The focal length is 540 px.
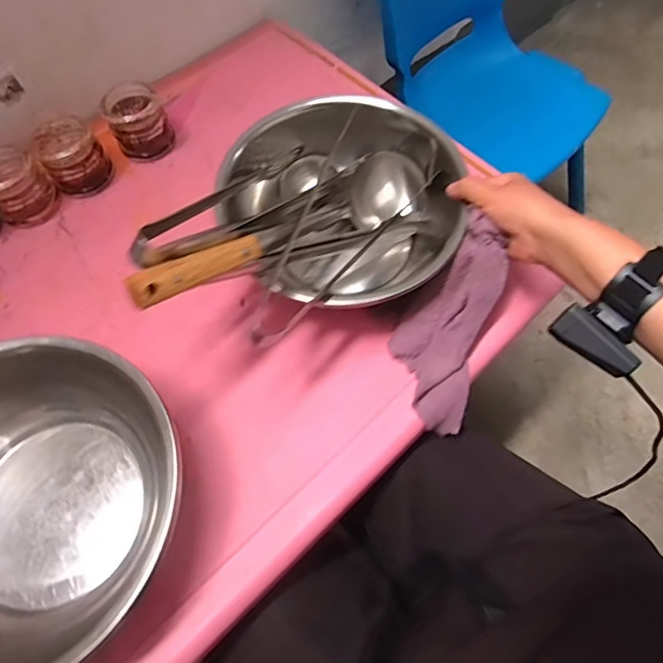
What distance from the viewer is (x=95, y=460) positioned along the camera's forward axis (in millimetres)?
521

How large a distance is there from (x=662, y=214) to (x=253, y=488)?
3.884 feet

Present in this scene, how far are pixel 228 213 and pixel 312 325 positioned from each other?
0.472 ft

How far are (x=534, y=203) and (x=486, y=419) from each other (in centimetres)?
67.1

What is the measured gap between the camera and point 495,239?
48.9 cm

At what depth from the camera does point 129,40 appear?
2.148 ft

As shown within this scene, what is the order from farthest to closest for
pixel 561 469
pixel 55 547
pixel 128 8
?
1. pixel 561 469
2. pixel 128 8
3. pixel 55 547

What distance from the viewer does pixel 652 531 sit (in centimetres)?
95.4

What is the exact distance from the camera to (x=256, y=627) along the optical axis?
1.713ft

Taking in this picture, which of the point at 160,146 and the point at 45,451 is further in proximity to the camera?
the point at 160,146

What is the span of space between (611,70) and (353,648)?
1.507m

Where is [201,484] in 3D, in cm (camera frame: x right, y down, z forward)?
(-11.9, 14.0, 52.0)

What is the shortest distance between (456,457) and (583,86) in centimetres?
72.8

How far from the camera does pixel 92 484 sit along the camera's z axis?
1.686 ft

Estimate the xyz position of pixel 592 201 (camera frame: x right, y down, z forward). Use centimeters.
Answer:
(62.6, -31.5, 124.7)

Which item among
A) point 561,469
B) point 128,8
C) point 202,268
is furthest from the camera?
point 561,469

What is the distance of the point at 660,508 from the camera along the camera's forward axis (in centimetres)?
96.6

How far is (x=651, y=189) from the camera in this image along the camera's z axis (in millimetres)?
1219

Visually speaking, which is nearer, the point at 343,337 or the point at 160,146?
the point at 343,337

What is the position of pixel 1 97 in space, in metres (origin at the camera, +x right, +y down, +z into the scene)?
(-0.388, -0.277, 0.624)

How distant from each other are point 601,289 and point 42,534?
20.56 inches

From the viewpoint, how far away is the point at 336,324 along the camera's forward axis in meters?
0.573

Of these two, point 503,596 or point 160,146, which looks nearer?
point 503,596
